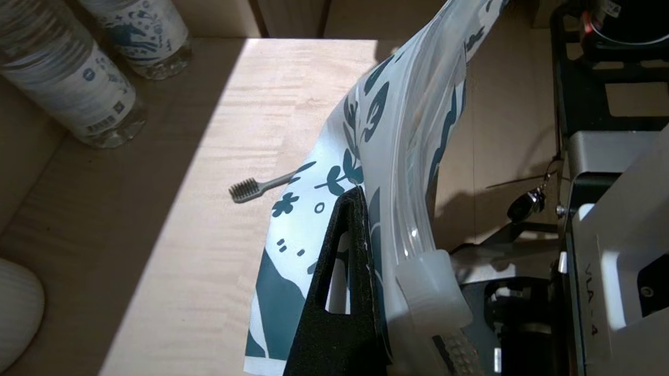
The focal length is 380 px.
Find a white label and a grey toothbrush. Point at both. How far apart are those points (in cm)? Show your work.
White label: pixel (86, 100), depth ~ 30.5 cm
Grey toothbrush: pixel (248, 189), depth ~ 30.3 cm
Difference in the image plane ~ 15.2 cm
Depth difference = 30.5 - 30.3 = 0.2 cm
Straight-line distance = sqrt(difference in the image plane**2 + depth difference**2) = sqrt(15.2**2 + 0.2**2) = 15.2 cm
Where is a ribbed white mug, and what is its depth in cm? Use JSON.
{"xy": [2, 287], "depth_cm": 25.5}
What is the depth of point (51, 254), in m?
0.312
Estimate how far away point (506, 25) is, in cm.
141.5
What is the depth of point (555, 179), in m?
0.464
